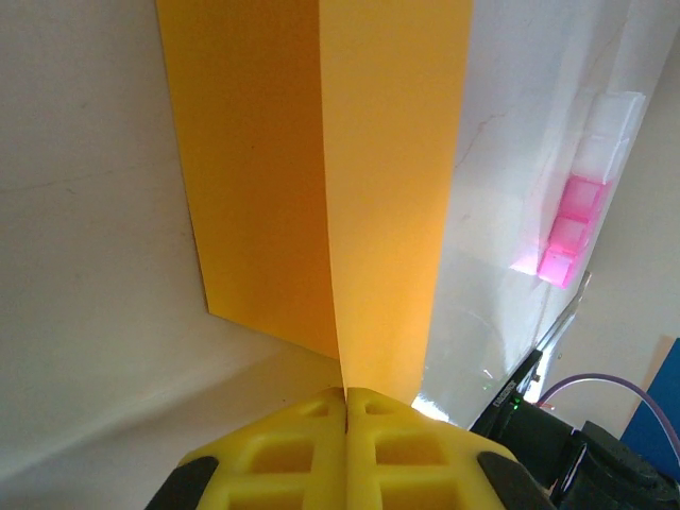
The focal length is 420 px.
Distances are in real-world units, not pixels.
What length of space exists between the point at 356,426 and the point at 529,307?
1.089 feet

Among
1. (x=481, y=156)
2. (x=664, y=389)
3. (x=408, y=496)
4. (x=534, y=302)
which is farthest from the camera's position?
(x=664, y=389)

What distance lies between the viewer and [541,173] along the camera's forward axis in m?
0.247

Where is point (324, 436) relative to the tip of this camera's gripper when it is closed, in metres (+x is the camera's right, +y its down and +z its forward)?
(-0.004, -0.004, -0.023)

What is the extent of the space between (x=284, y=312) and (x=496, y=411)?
369 mm

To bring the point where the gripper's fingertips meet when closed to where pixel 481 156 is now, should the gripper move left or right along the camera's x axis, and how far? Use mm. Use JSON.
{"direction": "right", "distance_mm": 58}

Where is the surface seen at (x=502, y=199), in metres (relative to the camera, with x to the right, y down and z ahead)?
(0.082, -0.028, 0.211)

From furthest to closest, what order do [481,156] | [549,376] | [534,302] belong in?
[549,376] > [534,302] > [481,156]

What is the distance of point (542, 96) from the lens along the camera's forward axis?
0.663ft

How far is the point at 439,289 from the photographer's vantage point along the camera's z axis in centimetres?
19.3

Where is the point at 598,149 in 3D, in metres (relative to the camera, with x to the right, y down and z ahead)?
(0.177, -0.072, 0.284)

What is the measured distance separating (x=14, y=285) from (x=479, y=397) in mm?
346

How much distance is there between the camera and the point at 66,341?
7.3 centimetres

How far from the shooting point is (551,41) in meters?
0.186

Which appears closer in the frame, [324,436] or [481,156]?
[324,436]

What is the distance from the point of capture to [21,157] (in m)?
0.059

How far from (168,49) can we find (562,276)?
32.7 cm

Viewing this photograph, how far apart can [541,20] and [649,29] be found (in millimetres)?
229

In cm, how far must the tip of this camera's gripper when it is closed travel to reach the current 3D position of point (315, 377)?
4.7

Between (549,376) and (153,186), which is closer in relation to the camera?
(153,186)

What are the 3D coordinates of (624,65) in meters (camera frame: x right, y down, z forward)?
(0.208, -0.139, 0.304)

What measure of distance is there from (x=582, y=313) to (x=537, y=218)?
1.490ft

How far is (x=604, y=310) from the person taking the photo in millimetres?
618

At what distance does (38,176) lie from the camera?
6.1cm

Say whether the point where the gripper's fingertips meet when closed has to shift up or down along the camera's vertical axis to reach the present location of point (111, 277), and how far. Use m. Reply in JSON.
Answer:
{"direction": "up", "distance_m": 0.031}

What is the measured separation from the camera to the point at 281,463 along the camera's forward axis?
7.3 cm

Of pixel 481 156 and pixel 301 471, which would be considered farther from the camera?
pixel 481 156
